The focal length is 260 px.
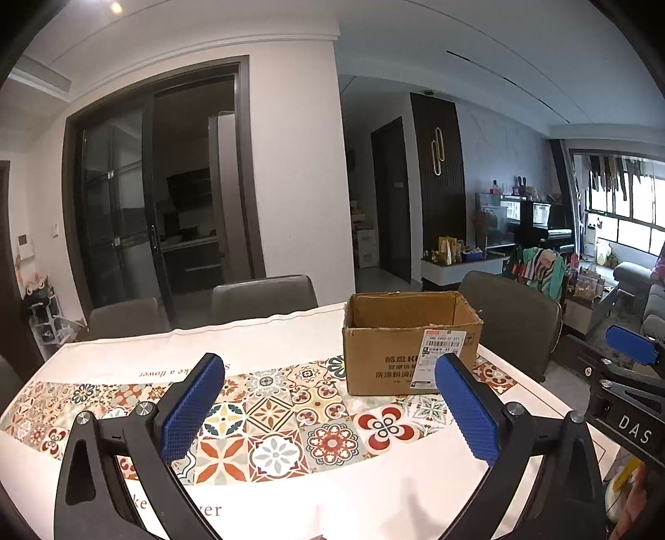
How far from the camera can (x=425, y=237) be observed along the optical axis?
8.769ft

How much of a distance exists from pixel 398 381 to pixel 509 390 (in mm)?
235

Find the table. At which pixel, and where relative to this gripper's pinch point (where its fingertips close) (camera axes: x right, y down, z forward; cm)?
[266,345], offset (-16.6, 13.0, 51.8)

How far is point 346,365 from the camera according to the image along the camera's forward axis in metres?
0.421

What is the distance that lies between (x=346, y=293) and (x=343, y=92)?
221.1cm

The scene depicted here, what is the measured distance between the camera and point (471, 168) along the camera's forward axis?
257.5cm

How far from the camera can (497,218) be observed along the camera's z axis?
2762 mm

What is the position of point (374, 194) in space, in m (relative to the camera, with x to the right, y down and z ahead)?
(0.673, -1.335, 3.652)

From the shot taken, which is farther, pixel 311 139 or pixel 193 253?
pixel 193 253

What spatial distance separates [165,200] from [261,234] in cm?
274.3

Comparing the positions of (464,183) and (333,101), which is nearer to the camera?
(333,101)

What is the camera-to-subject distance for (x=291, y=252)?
160.1 centimetres

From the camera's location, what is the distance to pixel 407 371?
0.404 metres

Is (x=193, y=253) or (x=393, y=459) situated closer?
(x=393, y=459)

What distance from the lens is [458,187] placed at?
8.495 ft

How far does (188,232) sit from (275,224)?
8.354ft

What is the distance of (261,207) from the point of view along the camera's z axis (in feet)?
4.836

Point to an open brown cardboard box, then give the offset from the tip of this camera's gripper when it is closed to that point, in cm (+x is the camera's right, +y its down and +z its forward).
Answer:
[410, 345], offset (12.8, 6.5, 25.5)

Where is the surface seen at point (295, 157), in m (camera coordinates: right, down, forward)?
(-0.211, -0.774, 1.432)
